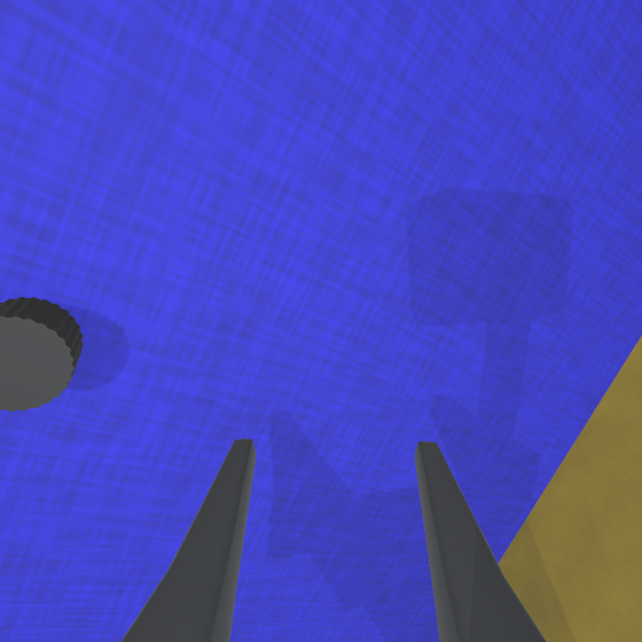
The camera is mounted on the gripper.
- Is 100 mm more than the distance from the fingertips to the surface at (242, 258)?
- yes
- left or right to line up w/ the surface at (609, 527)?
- right
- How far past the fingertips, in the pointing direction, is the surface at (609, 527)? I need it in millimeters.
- about 114 mm
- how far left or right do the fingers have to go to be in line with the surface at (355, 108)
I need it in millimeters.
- right by 5 mm
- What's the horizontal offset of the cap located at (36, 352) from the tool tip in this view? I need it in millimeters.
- left by 75 mm
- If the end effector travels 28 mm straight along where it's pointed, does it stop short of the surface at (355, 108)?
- yes
